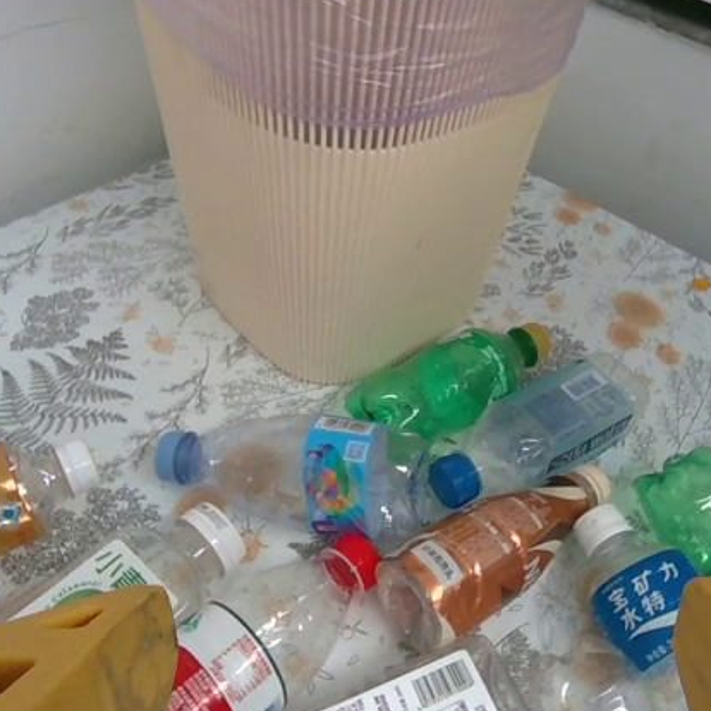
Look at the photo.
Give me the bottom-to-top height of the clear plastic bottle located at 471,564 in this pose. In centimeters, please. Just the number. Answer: 6.4
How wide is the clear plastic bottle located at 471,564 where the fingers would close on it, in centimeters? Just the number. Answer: 5.3
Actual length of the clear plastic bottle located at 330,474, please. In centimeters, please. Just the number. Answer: 17.0
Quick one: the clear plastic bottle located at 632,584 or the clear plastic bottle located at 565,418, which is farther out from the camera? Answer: clear plastic bottle located at 565,418
